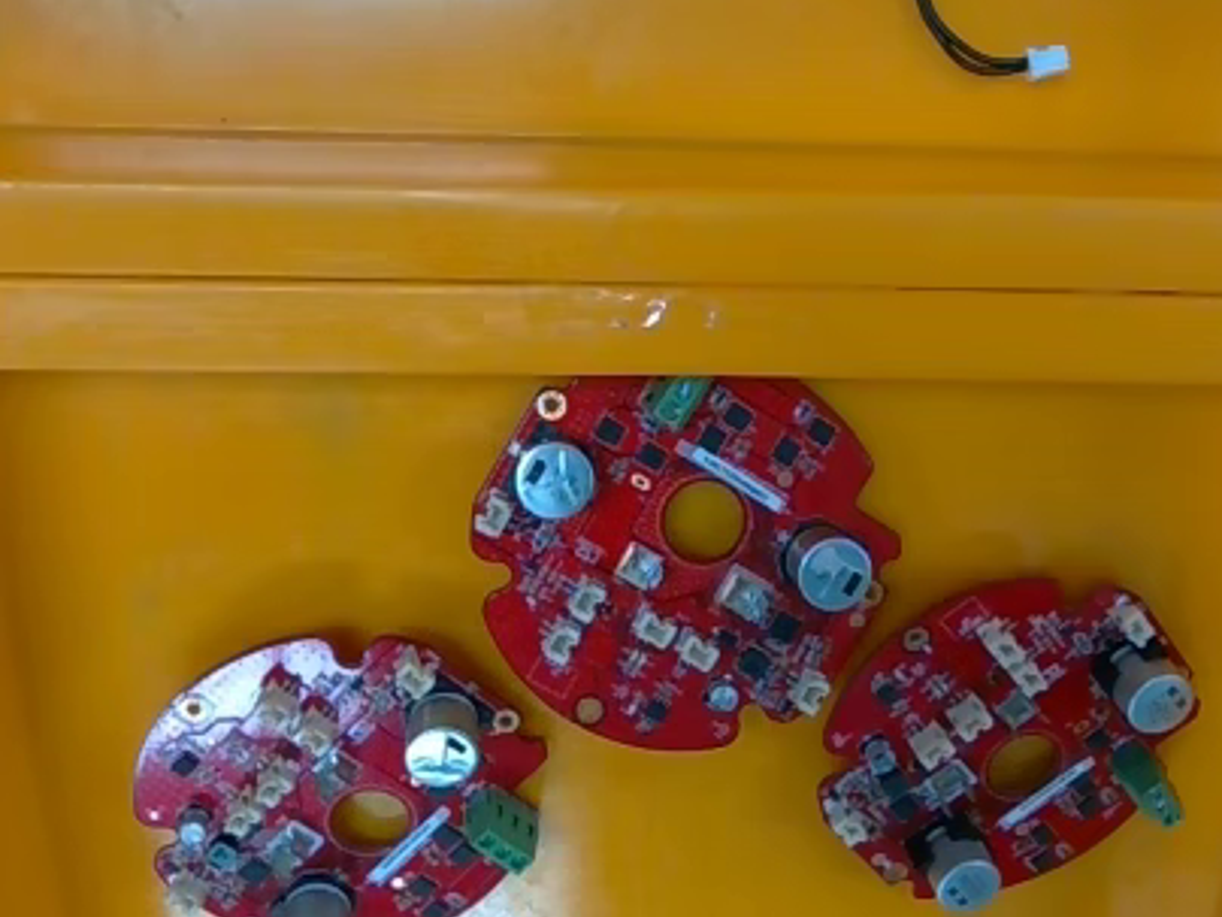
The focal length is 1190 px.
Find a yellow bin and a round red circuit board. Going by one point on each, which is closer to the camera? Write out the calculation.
Yellow bin: at (349, 28), depth ~ 23.4 cm
Round red circuit board: at (255, 782), depth ~ 27.4 cm
Compare the depths: 23.4 < 27.4
Closer to the camera: yellow bin
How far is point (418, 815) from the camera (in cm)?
28.5
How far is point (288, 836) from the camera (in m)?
0.281
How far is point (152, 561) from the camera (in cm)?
26.5
